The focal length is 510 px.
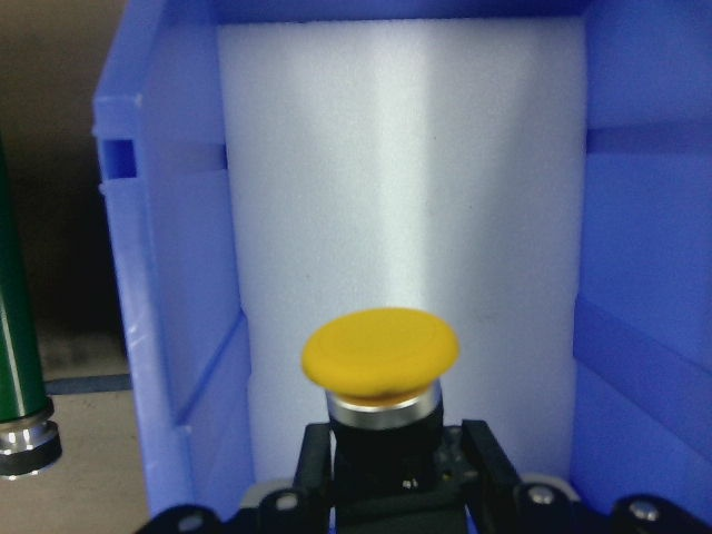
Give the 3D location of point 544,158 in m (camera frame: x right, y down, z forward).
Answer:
(0.089, -0.052, 0.253)

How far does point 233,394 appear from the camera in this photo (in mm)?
229

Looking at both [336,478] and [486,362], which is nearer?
[336,478]

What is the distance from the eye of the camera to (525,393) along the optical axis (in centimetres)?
27.8

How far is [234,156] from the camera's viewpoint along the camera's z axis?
9.64 inches

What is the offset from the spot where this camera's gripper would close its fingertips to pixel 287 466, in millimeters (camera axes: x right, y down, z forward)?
(-52, 50, 119)

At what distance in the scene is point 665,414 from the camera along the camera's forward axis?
0.206 meters

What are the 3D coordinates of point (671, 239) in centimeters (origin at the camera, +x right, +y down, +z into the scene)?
(11.8, -0.9, 19.6)

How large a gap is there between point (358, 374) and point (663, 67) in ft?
0.545

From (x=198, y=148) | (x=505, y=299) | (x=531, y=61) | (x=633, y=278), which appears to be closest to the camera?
(x=198, y=148)

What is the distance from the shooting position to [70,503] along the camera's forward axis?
12.26 inches

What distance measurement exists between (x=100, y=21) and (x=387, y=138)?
0.516 ft

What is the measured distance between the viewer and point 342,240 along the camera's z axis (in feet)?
0.840

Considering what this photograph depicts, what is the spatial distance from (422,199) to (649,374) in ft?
0.412

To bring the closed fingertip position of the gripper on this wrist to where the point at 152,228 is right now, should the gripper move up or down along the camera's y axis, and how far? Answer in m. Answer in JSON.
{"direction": "up", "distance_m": 0.070}

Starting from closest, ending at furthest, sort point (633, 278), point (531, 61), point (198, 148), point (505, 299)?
point (198, 148), point (633, 278), point (531, 61), point (505, 299)

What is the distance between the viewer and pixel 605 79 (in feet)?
0.752

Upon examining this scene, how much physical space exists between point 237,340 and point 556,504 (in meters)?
0.165

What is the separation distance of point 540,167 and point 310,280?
0.416 feet

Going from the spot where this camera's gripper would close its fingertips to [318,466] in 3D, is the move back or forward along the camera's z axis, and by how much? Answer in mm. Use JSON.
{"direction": "back", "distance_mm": 31}

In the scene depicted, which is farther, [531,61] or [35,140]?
[35,140]

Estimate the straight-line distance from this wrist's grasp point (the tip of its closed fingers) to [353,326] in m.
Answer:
0.047

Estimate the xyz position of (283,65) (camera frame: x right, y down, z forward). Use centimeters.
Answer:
(-3.7, -9.2, 23.8)

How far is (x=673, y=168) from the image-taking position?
0.192 meters

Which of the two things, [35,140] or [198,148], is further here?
[35,140]

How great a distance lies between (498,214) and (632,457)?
0.418ft

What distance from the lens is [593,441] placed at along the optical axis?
26.4 cm
